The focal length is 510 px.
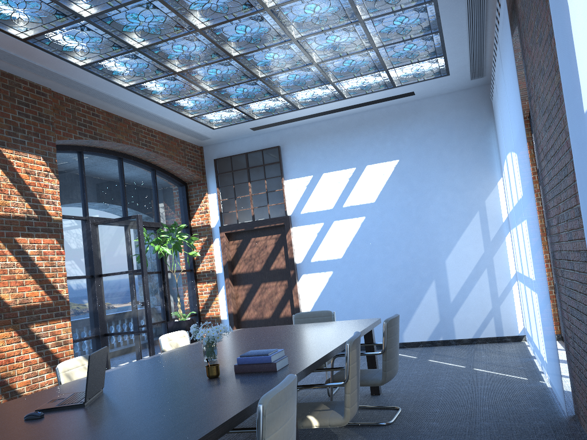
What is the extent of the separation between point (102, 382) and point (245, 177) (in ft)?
21.3

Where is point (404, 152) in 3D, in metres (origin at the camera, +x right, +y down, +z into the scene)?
(1.82, -1.45, 8.35)

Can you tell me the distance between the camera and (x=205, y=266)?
9.53 meters

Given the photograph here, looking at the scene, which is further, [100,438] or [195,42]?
[195,42]

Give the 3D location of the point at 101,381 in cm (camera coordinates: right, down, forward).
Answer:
(-118, 87, 312)

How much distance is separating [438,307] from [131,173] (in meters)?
5.40

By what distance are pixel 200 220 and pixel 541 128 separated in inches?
268

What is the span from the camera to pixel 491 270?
309 inches

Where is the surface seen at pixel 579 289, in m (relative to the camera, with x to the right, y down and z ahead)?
(1.81, 0.31, 3.21)

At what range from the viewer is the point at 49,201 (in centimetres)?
597

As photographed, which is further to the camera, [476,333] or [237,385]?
[476,333]

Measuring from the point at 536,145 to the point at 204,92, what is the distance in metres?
4.40

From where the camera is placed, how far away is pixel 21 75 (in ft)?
19.0

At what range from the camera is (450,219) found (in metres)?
8.08

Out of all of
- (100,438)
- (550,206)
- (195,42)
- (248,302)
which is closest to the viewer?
(100,438)

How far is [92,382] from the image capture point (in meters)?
2.91

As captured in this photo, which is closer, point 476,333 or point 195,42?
point 195,42

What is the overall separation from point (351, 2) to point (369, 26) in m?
0.61

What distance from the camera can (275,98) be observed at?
7508 millimetres

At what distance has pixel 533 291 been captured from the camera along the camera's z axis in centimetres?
541

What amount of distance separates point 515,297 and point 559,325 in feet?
2.31

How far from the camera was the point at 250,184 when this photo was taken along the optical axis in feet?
30.3

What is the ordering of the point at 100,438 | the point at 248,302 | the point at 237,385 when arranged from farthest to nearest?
the point at 248,302, the point at 237,385, the point at 100,438
